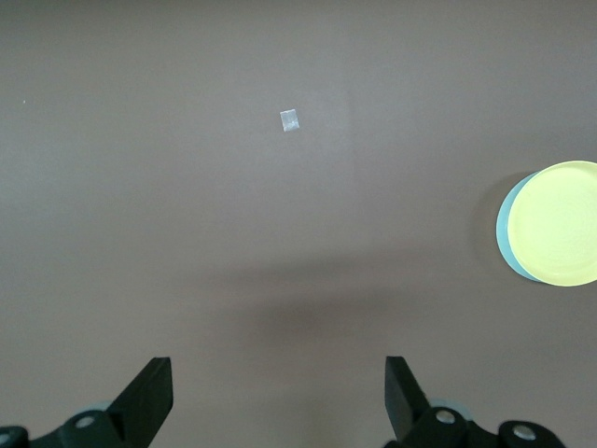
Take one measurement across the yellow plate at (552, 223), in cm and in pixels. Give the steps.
Actual span ≈ 17.7 cm
Opposite edges: (552, 166), (552, 284)
Span in pixels = 284 - 166 = 118 px
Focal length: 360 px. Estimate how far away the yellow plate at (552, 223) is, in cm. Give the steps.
Depth = focal length * actual span / span in pixels = 360 * 17.7 / 118 = 54.0 cm
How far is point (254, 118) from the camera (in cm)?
55.5
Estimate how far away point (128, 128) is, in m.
0.566
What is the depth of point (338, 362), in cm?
59.9
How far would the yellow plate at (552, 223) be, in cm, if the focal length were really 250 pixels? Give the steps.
Depth = focal length * actual span / span in pixels = 250 * 17.7 / 118 = 37.5 cm
